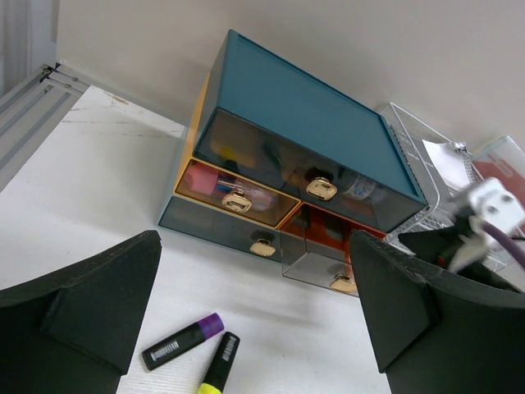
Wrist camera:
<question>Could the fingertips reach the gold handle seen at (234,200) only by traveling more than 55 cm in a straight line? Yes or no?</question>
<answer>No</answer>
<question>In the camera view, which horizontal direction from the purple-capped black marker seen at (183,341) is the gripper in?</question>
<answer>right</answer>
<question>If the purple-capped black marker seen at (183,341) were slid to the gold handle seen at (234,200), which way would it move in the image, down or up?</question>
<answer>up</answer>
